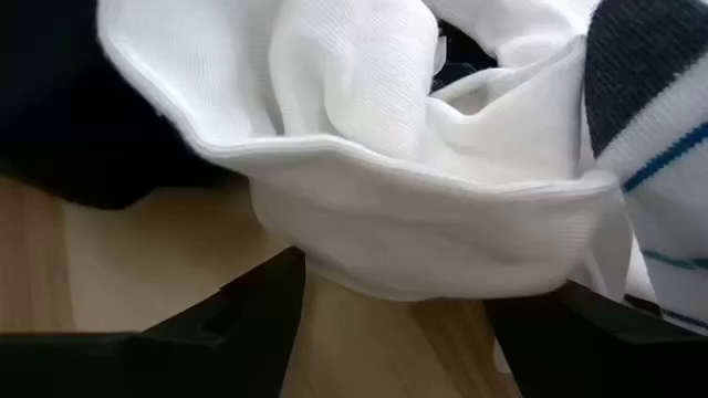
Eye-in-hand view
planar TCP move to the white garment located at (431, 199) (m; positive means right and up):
0.003, 0.035
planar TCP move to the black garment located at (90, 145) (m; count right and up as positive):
-0.075, 0.039
